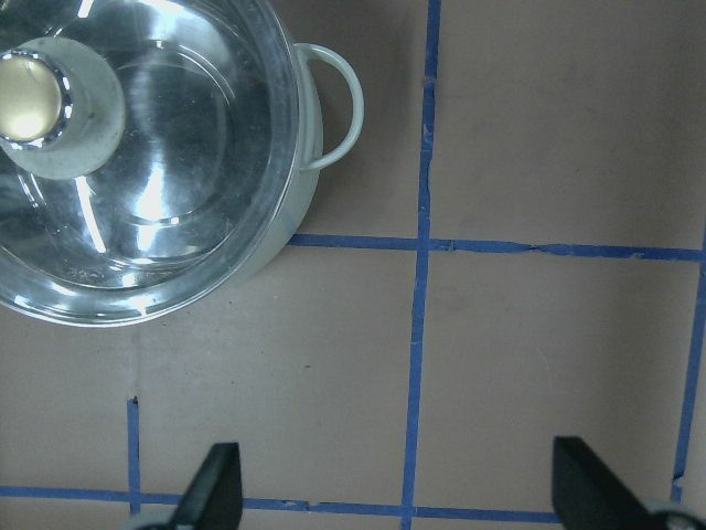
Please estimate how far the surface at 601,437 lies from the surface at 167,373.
0.382m
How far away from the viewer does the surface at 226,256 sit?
0.300m
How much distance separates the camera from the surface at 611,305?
0.432m
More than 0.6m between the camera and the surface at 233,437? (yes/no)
no
